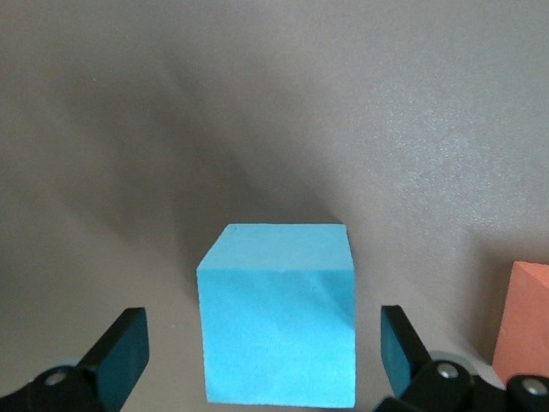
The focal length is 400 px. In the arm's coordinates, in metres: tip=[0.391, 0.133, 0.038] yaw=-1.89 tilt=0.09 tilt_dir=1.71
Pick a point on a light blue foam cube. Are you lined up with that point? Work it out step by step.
Light blue foam cube: pixel (278, 313)
Where the gripper would land: (264, 311)
Error right in the picture ≈ 0.007 m
Error up in the picture ≈ 0.007 m
Picture right, in the arm's axes = (cos(yaw), sin(yaw)) = (cos(-1.89), sin(-1.89)) = (-0.314, -0.949)
Picture up, in the arm's axes = (-sin(yaw), cos(yaw)) = (0.949, -0.314)
Move = error right · picture right + error up · picture up = 0.007 · (-0.314, -0.949) + 0.007 · (0.949, -0.314) = (0.004, -0.009) m
Goal = tip + move = (0.391, 0.133) + (0.004, -0.009) = (0.395, 0.124) m
Length of the move = √(0.004² + (-0.009)²) = 0.010 m
Lined up (within 0.02 m)? 0.010 < 0.02, so yes
